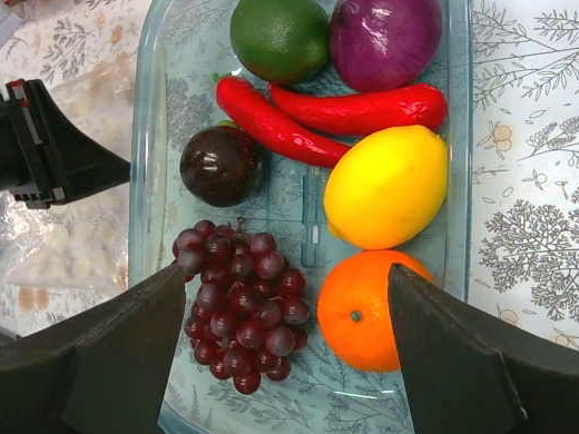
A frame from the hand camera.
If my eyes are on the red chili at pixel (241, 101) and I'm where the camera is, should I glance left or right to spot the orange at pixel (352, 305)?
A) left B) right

B) right

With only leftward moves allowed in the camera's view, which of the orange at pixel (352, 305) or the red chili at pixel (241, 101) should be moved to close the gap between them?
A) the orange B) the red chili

A) the orange

